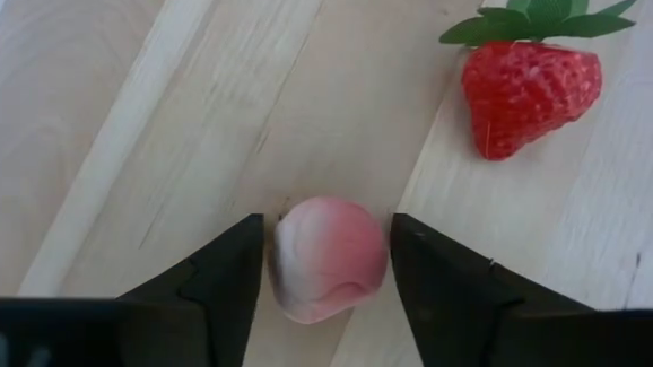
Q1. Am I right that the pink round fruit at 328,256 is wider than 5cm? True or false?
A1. false

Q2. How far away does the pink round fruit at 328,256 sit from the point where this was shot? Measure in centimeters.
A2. It's roughly 9.3cm from the lens.

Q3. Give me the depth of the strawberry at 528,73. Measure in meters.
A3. Roughly 0.095m.

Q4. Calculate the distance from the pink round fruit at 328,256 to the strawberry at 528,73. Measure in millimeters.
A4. I get 71mm.

